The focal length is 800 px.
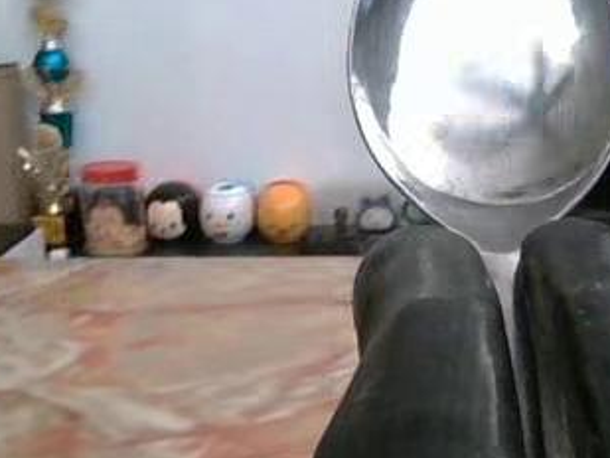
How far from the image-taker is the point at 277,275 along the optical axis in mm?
857

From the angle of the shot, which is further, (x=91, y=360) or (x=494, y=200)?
(x=91, y=360)

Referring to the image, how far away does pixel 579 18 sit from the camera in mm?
114

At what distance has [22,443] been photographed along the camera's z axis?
51.4cm

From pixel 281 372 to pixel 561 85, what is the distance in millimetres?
510

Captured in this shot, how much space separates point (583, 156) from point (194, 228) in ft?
4.823

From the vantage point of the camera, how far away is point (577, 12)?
4.50 inches

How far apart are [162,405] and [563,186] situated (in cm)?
48.3

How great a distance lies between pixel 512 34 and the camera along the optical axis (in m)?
0.113

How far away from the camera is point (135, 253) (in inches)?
57.94

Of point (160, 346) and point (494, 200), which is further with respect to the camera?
point (160, 346)

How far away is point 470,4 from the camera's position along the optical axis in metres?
0.113

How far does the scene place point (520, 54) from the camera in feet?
0.367

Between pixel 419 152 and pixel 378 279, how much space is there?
0.035 meters

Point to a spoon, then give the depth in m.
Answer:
(488, 48), 0.112 m

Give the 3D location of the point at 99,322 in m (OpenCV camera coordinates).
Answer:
(-0.180, 0.085, 0.724)

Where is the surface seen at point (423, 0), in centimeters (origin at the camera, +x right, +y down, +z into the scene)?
(1.7, -3.3, 11.4)
